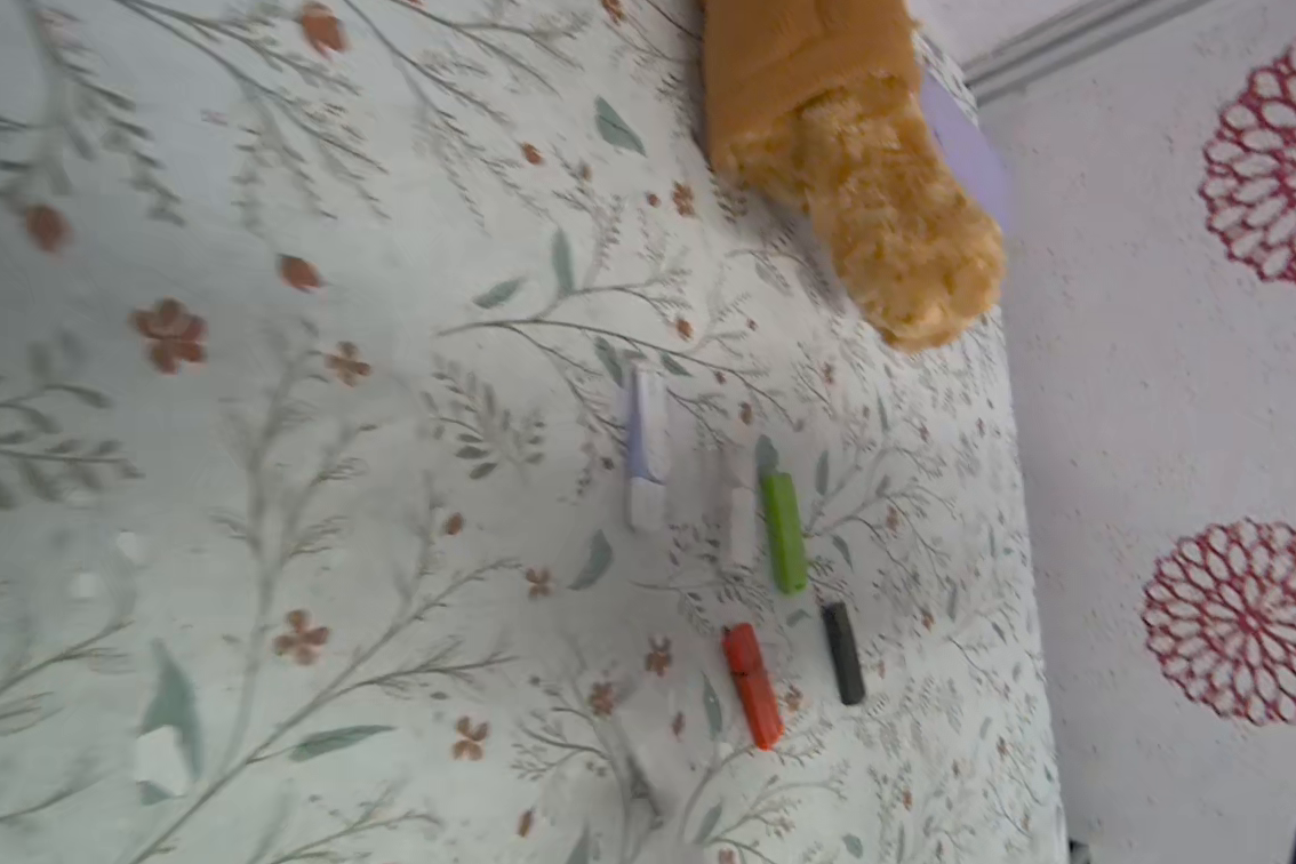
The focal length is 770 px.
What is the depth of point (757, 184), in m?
0.392
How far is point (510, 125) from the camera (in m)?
0.292
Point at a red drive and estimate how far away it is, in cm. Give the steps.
Position in the image: (746, 660)
Opposite edges: (735, 626), (772, 747)
Size in the image = sqrt((772 - 735)^2 + (747 - 626)^2) = 127 px
True size: about 5.9 cm
Depth = focal length * true size / size in the image = 770 * 5.9 / 127 = 35.8 cm
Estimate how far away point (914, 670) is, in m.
0.515
